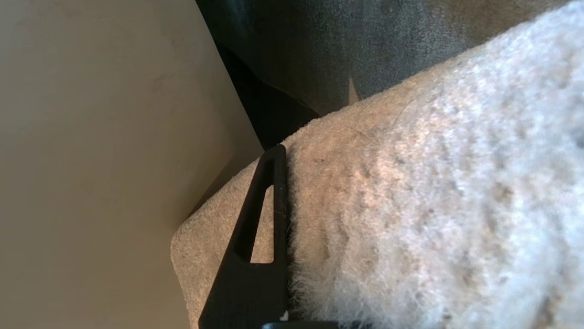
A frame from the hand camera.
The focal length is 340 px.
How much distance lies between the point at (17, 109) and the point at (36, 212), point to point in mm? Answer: 63 mm
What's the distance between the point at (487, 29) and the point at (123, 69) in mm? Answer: 218 mm
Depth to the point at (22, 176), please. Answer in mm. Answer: 166 mm
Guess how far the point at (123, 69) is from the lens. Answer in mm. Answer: 173 mm
